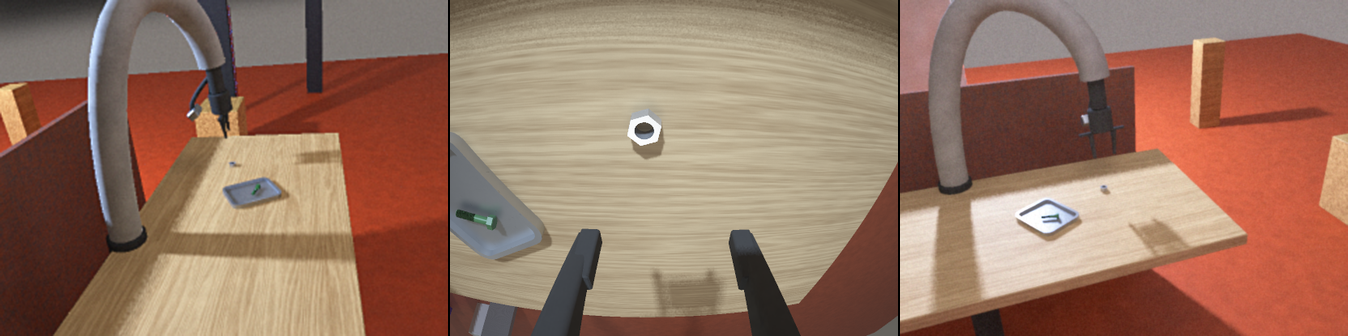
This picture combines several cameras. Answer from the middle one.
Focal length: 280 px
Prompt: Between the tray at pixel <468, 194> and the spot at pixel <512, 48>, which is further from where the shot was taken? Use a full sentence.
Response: Of the spot at pixel <512, 48> and the tray at pixel <468, 194>, the more remote from the camera is the tray at pixel <468, 194>.

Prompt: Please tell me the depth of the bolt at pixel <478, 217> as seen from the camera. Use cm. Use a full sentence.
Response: The z-distance from the camera to the bolt at pixel <478, 217> is 20.9 centimeters.

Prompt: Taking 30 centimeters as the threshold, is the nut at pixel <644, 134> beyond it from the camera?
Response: no

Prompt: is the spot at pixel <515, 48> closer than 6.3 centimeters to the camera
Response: no

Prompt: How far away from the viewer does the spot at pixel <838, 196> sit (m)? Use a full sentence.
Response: Along the camera's viewing axis, the spot at pixel <838, 196> is 0.233 meters out.

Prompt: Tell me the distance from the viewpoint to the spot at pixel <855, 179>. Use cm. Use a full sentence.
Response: The spot at pixel <855, 179> has a depth from the camera of 22.1 centimeters.

